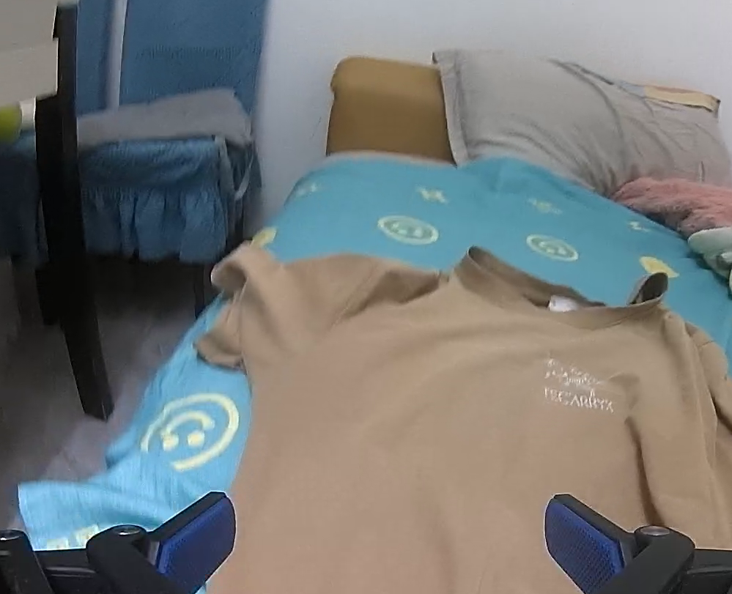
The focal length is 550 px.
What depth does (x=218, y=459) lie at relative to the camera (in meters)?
0.319

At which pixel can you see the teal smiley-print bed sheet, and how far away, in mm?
[197, 424], 351 mm

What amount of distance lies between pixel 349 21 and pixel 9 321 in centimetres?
103.3

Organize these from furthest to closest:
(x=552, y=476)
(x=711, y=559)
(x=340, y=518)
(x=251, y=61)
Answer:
(x=251, y=61) → (x=552, y=476) → (x=340, y=518) → (x=711, y=559)

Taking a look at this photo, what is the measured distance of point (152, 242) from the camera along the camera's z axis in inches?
37.96

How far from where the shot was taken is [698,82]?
42.59 inches

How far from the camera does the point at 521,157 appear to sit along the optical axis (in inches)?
37.69

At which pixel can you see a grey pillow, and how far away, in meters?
(578, 116), 0.975 meters

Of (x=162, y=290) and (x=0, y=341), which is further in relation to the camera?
(x=162, y=290)

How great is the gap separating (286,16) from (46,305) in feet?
2.766

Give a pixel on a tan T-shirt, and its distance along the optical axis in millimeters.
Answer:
(431, 417), 353 millimeters

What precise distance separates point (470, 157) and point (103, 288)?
0.893 m

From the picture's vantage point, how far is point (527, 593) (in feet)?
0.767

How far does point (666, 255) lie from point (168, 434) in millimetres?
778

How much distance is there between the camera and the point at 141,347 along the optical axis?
106.0 cm

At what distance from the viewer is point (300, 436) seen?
12.46 inches

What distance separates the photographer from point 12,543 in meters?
0.079

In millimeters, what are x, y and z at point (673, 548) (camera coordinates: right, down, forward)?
(55, 44, 80)

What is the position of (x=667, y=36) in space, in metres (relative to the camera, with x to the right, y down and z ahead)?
(0.690, -0.645, 1.047)

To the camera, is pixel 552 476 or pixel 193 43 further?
pixel 193 43
